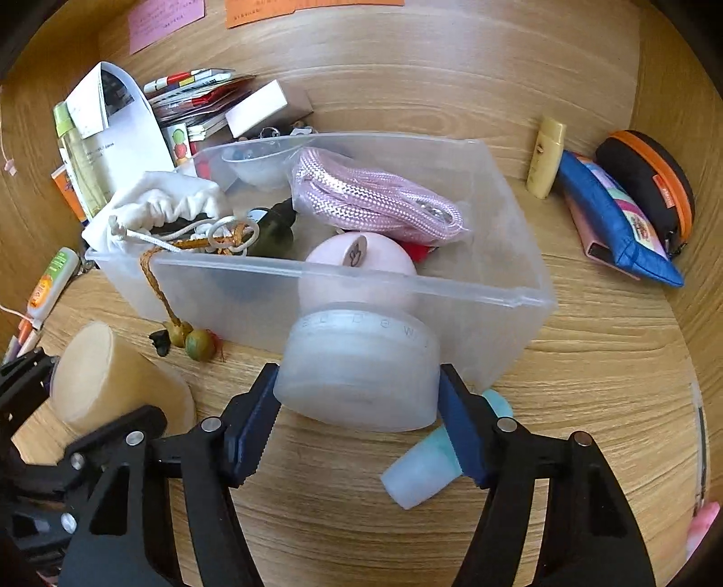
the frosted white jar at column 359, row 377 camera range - 0.087 m.
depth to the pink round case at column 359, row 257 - 0.124 m.
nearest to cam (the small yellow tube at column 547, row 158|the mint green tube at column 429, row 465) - The mint green tube.
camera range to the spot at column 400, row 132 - 0.287 m.
